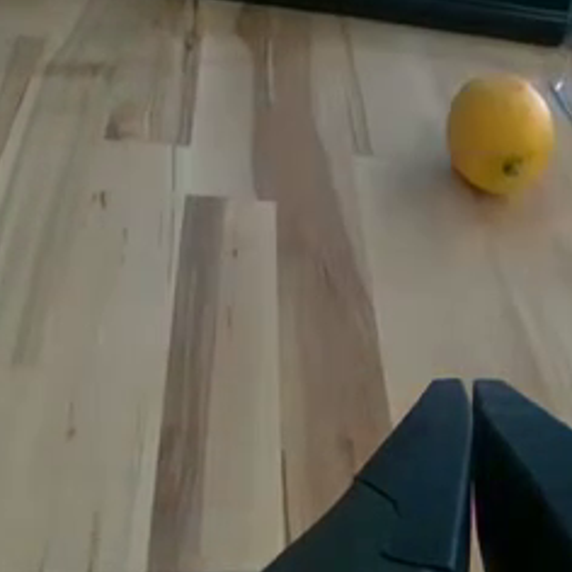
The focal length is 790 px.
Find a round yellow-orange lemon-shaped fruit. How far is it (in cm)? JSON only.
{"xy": [498, 119], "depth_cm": 41.5}
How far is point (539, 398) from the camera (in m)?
0.34
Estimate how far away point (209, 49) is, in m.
0.50
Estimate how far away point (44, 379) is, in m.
0.29
